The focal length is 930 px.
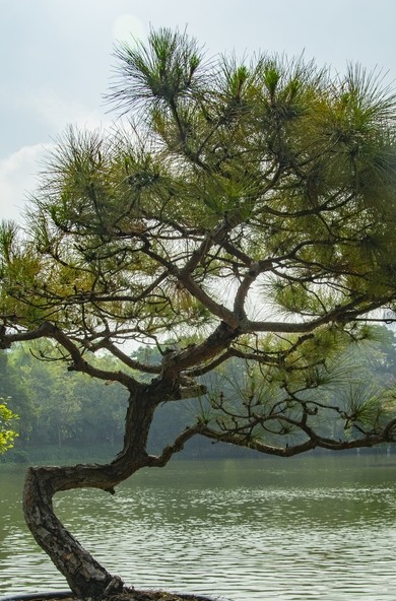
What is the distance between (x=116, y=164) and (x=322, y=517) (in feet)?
46.3

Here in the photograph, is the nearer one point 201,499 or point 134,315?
point 134,315

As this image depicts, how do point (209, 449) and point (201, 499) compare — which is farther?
point (209, 449)

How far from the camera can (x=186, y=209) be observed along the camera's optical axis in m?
3.43

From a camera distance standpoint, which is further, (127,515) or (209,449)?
(209,449)

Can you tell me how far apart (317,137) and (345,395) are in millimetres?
1634

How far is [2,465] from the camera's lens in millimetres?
40084

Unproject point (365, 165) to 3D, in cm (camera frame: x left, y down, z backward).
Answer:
(-60, -48, -334)

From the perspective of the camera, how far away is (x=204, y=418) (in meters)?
4.08

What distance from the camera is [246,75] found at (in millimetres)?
3358

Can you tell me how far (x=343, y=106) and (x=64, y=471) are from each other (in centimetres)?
168

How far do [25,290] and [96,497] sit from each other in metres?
21.0

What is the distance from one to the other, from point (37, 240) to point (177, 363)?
75 centimetres

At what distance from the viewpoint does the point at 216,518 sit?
16.8 meters

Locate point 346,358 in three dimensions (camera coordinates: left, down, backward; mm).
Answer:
(-787, 309, -4919)

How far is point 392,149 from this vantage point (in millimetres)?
3329

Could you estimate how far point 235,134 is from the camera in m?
3.48

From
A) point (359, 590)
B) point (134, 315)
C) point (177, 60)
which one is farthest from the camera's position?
point (359, 590)

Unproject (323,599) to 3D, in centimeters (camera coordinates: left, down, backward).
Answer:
(-118, 282, -871)

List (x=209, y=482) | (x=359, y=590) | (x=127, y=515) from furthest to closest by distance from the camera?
(x=209, y=482)
(x=127, y=515)
(x=359, y=590)

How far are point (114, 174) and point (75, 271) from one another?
0.80m

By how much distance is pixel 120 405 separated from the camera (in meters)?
49.7

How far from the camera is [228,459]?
4776cm
